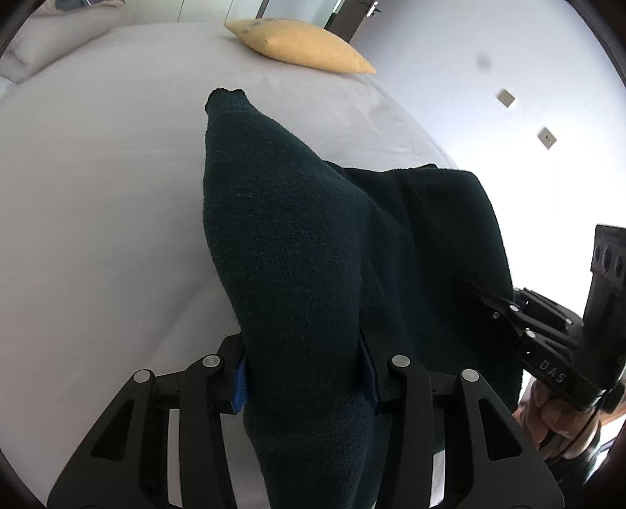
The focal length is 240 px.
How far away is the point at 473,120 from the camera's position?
4.113 ft

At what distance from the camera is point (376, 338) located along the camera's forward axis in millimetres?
89

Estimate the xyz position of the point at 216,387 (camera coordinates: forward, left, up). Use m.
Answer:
(0.066, 0.028, -0.039)

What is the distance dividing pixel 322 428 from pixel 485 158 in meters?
1.916

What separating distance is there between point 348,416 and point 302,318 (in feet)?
0.150

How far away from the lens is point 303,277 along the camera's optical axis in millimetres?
87

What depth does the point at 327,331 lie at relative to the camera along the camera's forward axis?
0.086 m

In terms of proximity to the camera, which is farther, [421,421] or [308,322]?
[308,322]

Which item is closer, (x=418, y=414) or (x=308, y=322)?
(x=418, y=414)

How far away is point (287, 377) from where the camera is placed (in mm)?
82

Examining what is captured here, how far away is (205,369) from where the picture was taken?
70mm

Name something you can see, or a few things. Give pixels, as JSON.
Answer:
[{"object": "dark green knit", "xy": [313, 243]}, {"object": "yellow pillow", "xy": [301, 43]}, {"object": "bed", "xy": [98, 196]}]

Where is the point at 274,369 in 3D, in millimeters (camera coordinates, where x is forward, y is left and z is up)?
(83, 11, -38)

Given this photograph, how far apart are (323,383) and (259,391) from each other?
2.5cm

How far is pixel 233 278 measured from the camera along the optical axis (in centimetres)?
8.7

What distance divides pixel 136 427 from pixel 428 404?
0.082 m

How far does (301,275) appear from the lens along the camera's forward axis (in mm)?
87
